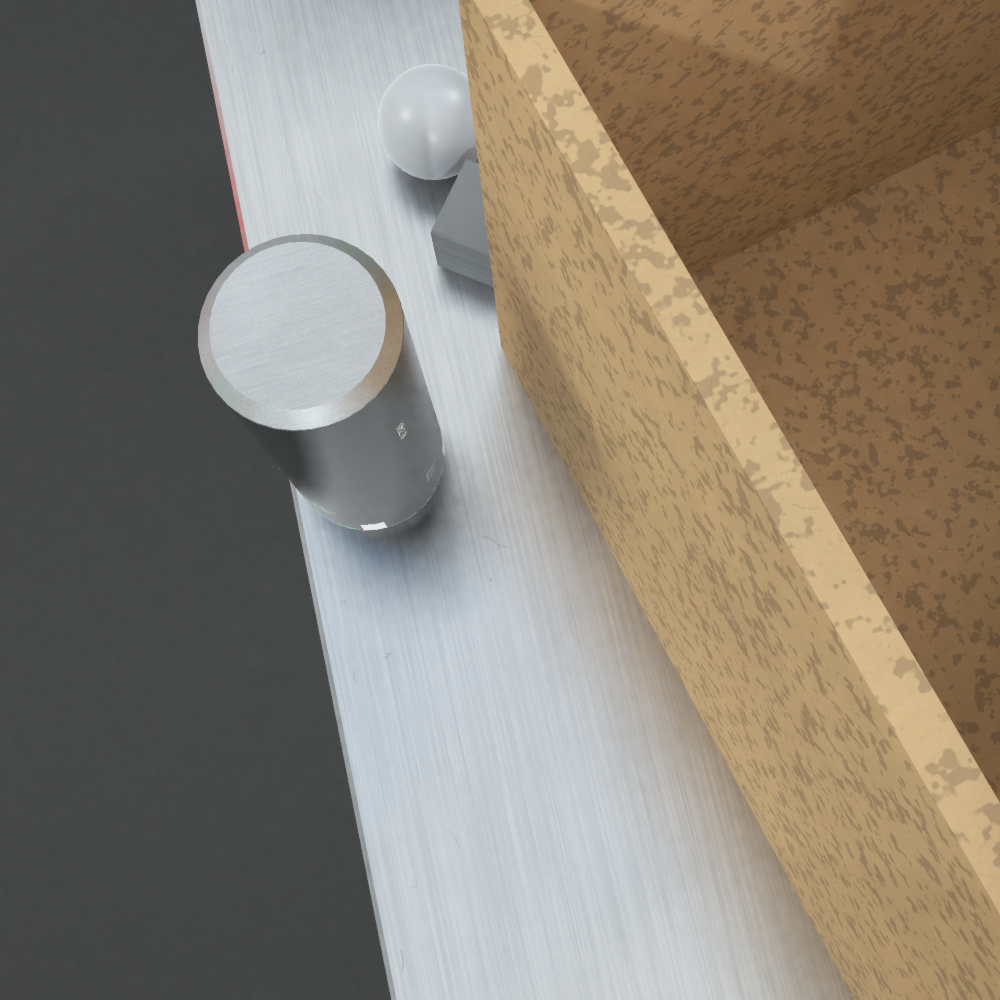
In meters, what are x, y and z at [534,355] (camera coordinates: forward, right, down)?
(0.402, 0.011, -0.044)

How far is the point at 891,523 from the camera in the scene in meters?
0.446

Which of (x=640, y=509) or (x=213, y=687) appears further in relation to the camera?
(x=213, y=687)

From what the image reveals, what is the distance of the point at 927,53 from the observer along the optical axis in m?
0.385

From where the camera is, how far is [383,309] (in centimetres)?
33.1

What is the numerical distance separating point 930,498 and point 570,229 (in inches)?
8.99

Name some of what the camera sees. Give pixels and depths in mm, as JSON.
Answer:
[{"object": "can", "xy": [325, 377], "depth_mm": 328}]

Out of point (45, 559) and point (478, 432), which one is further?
point (45, 559)

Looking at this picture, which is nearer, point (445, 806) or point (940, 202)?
point (445, 806)

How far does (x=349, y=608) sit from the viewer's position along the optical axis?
0.450 metres

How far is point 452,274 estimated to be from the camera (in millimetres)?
476

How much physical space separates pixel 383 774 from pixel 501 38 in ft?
0.859

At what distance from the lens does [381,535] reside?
0.456 meters

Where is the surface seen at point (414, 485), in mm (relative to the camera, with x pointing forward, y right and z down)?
(423, -28, -5)

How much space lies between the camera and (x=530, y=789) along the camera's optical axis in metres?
0.434

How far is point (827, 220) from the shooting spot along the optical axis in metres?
0.471

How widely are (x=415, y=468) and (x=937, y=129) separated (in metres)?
0.216

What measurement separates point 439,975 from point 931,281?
0.291 metres
